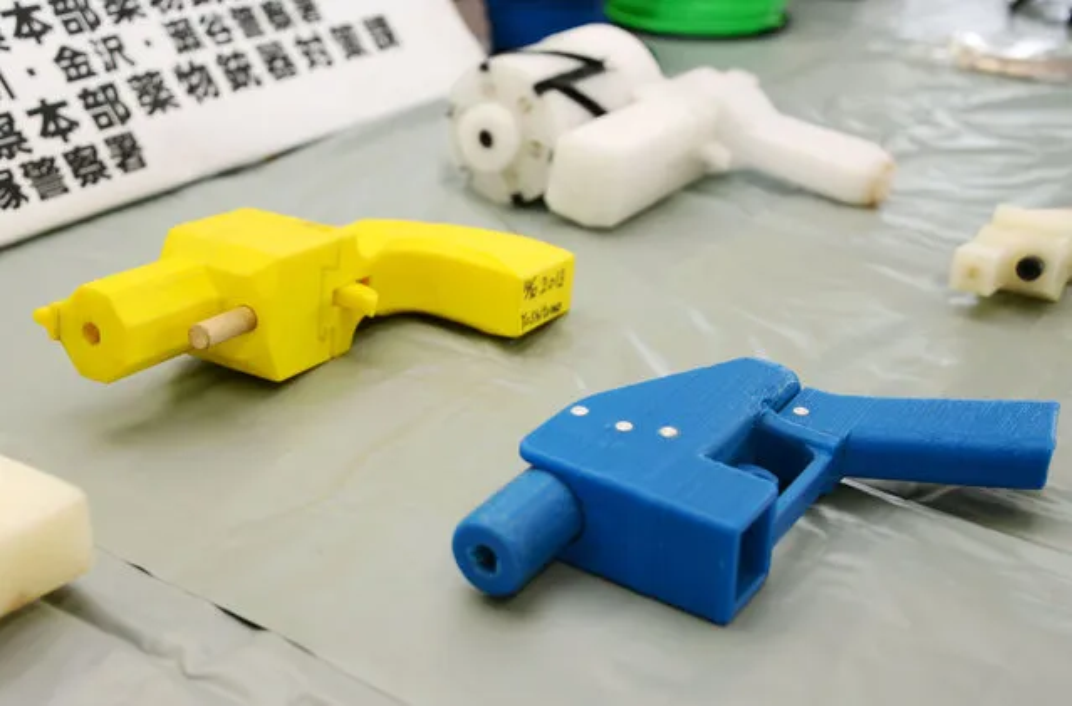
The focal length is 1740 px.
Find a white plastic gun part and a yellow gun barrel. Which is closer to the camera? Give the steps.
White plastic gun part: at (703, 148), depth ≈ 85.9 cm
Yellow gun barrel: at (131, 317), depth ≈ 61.5 cm
Compare the depths: 61.5 < 85.9
Closer: yellow gun barrel
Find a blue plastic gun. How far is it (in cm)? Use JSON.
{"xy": [725, 475], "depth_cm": 54.5}
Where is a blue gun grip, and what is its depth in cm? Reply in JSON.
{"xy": [935, 436], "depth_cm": 58.3}
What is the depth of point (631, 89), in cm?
86.1
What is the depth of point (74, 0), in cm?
85.6
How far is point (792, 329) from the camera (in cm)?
72.0
